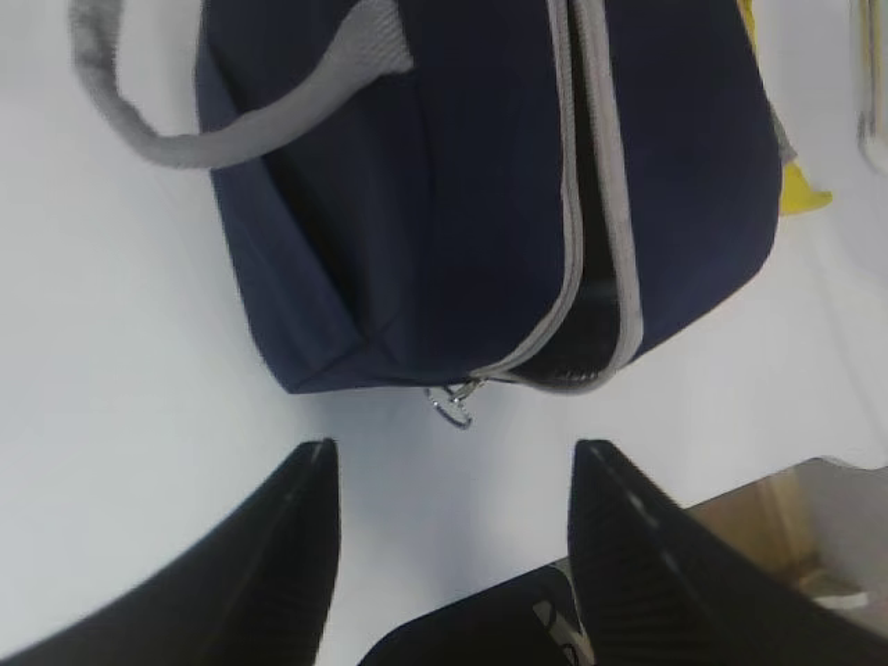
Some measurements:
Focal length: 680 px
Q: For the TCP to reach the bag at (472, 182), what translation is needed in the TCP frame in cm?
A: 0.5 centimeters right / 3.9 centimeters up / 8.2 centimeters forward
